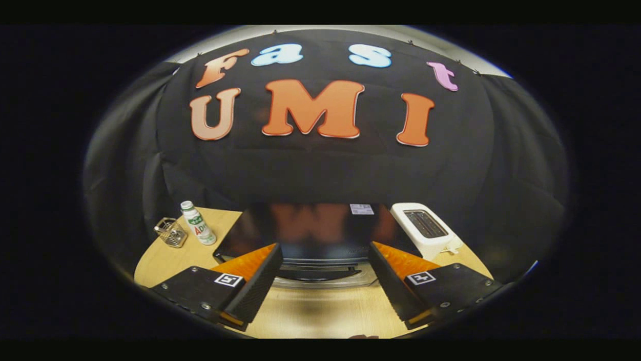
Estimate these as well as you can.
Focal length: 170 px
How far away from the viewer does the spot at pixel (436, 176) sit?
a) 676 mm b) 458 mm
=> a
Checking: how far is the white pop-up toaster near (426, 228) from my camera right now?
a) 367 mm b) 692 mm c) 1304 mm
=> a
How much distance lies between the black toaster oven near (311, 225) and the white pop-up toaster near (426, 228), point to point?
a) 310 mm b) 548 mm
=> a
